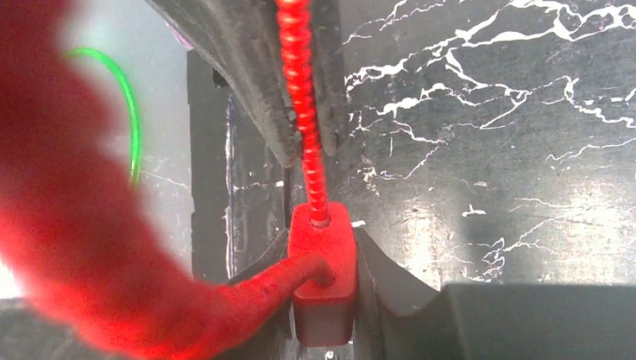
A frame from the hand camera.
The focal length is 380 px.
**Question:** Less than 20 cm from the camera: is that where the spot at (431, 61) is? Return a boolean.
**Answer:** False

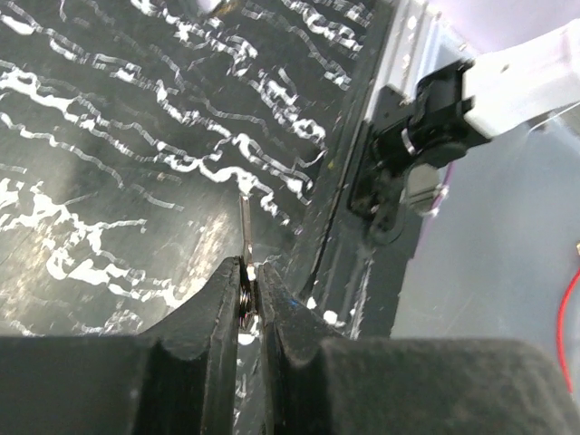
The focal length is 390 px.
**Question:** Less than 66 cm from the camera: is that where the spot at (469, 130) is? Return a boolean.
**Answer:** True

